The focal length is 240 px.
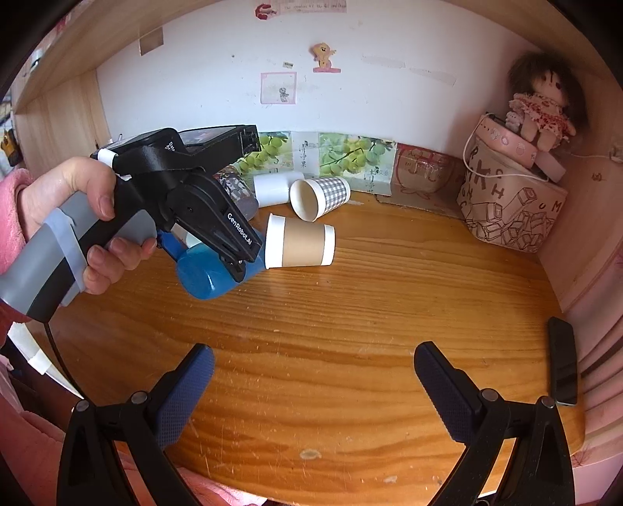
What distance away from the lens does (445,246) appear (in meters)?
0.362

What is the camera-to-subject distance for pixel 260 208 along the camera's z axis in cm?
42.0

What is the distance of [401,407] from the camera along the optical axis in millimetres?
207

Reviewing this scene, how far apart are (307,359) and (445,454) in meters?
0.187

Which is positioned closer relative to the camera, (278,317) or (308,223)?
(278,317)

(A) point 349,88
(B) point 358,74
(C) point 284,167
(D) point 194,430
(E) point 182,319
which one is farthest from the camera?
(C) point 284,167

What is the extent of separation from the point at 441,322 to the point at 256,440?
252mm

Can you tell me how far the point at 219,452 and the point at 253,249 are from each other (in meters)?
0.201

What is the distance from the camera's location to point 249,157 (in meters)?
0.488

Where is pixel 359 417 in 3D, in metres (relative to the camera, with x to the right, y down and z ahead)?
(0.044, 0.140, 0.203)

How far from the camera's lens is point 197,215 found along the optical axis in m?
0.145

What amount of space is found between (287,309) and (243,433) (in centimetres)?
15.4

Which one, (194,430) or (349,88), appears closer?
(194,430)

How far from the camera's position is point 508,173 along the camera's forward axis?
0.264m

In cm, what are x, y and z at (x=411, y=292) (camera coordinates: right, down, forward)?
(12.9, 2.4, 30.2)

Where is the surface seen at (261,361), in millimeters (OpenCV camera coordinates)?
(-58, 94, 243)

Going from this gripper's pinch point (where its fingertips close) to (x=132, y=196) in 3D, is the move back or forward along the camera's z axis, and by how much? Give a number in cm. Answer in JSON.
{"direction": "back", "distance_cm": 1.8}

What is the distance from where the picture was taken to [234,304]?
0.291m

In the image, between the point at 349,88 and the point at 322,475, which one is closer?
the point at 322,475

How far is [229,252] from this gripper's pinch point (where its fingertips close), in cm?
11.1

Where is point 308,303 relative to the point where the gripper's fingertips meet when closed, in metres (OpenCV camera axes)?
(-0.009, -0.001, 0.163)

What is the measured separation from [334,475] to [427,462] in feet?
0.308

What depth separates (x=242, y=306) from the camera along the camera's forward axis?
0.950 ft

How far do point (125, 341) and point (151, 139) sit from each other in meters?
0.287

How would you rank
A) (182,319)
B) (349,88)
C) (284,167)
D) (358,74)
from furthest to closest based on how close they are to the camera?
(284,167) > (349,88) > (358,74) > (182,319)

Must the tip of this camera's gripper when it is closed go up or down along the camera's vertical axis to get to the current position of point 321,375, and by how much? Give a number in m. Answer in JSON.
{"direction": "down", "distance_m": 0.068}

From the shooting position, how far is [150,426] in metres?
0.053
